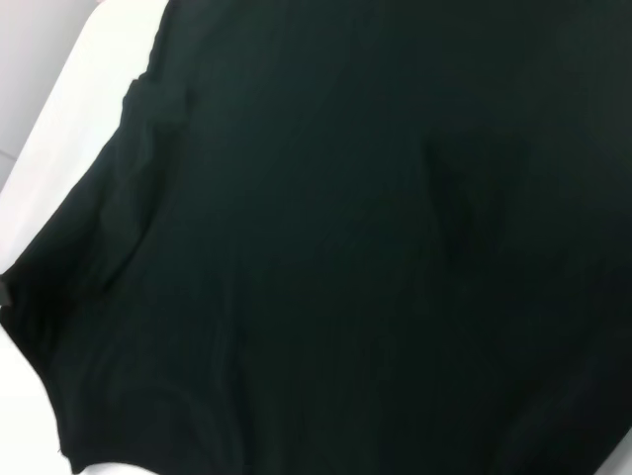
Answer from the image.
Question: Please tell me the depth of the wrinkled black shirt at (345, 248) as seen from the camera. Answer in millimeters.
Answer: 311 mm

Question: I need to know which of point (261, 23) and point (220, 265) is farther from the camera.
Answer: point (261, 23)

Question: How far back from point (374, 447) is point (248, 371) along the optical axis? Answer in millimeters.
Answer: 67 mm

Question: Can you see whether point (602, 258) or point (457, 109) is farther from the camera?
Answer: point (457, 109)

